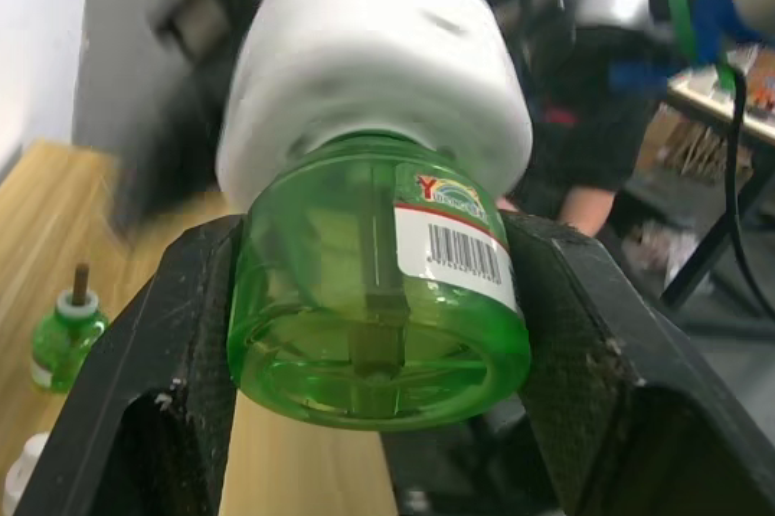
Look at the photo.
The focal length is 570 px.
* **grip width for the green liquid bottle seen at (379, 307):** 37 millimetres
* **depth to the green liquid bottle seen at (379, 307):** 63 millimetres
